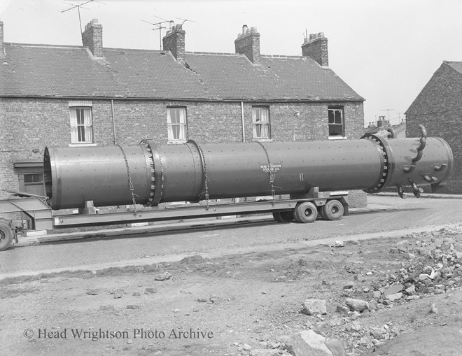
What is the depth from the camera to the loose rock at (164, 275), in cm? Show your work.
Edge pixels: (154, 278), (171, 275)
True span across the view ≈ 33.7 cm
Span in pixels = √((171 - 154)² + (278 - 275)²) = 17 px
Focal length ≈ 530 px
Distance from the camera = focal length · true span / span in pixels = 530 · 33.7 / 17 = 1050.6 cm
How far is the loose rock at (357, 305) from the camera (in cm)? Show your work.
Edge pixels: (345, 303), (369, 307)
True span across the view ≈ 34.5 cm
Span in pixels = √((369 - 345)² + (307 - 303)²) = 24 px
Distance from the camera = focal length · true span / span in pixels = 530 · 34.5 / 24 = 761.9 cm
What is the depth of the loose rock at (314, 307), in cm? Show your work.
Edge pixels: (301, 307), (326, 306)
True span across the view ≈ 35.6 cm
Span in pixels = √((326 - 301)² + (307 - 306)²) = 25 px
Distance from the camera = focal length · true span / span in pixels = 530 · 35.6 / 25 = 754.7 cm
